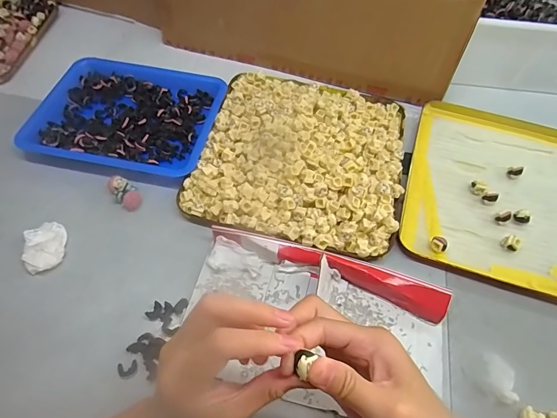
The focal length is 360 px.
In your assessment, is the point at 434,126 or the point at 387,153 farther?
the point at 434,126

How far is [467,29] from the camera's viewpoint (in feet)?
1.428

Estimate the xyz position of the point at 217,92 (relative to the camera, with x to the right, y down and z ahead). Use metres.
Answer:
(-0.081, -0.154, 0.479)

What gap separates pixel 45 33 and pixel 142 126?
0.282 meters

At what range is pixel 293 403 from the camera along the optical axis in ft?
1.009

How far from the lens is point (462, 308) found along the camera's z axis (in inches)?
14.10

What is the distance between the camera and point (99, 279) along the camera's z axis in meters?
0.364

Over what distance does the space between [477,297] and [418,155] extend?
0.179m

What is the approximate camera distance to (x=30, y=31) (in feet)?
1.822

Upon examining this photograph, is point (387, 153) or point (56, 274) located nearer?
point (56, 274)

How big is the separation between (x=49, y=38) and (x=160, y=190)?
365mm

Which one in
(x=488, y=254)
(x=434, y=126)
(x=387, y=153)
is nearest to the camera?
(x=488, y=254)

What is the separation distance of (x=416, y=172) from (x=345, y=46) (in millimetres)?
202

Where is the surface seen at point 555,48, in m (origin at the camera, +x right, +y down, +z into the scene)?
(0.360, -0.208, 0.472)

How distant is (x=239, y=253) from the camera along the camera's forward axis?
14.68 inches

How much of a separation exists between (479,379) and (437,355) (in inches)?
1.51

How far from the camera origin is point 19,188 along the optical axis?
41.6cm

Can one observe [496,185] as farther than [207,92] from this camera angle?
No

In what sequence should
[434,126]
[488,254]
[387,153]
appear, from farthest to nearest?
[434,126] > [387,153] > [488,254]

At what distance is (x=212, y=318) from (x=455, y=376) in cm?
24.6

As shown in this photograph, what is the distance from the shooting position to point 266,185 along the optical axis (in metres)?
0.400

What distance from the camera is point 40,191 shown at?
41.5 centimetres

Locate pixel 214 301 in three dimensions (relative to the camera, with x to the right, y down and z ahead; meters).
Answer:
(-0.036, 0.053, 0.207)
